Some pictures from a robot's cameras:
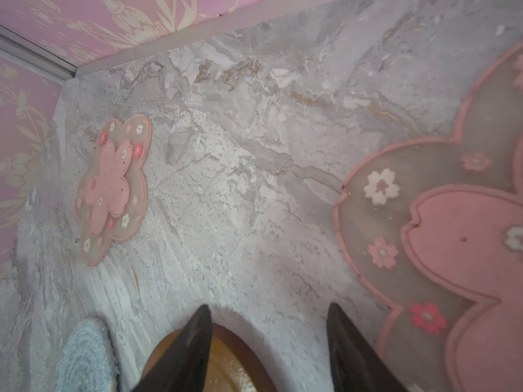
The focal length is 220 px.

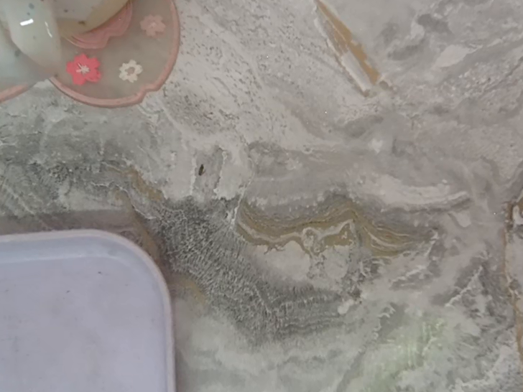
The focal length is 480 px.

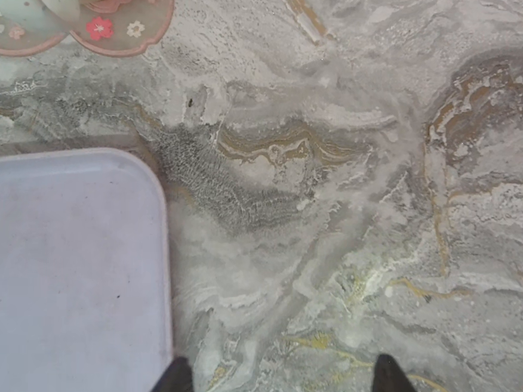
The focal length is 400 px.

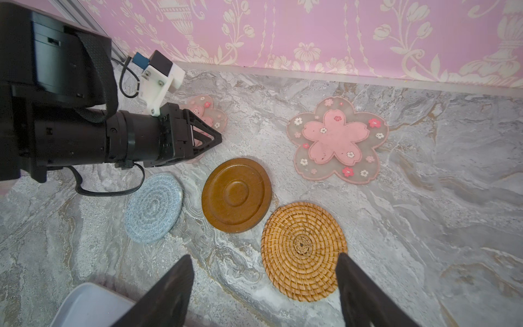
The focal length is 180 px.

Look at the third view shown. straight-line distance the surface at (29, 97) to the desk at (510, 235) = 28.2 cm
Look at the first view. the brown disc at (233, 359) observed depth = 11.1 cm
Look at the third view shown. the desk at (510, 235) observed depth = 22.2 cm
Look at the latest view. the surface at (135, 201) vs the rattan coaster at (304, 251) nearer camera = the rattan coaster at (304, 251)
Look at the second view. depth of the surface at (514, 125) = 22.1 cm
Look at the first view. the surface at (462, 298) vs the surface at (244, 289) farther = the surface at (244, 289)
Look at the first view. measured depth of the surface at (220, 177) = 15.4 cm
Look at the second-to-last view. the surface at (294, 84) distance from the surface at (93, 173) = 12.2 cm
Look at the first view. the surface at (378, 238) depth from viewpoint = 9.4 cm
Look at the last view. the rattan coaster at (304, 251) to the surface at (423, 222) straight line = 14.7 cm
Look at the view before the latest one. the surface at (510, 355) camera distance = 21.7 cm
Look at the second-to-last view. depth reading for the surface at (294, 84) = 23.2 cm
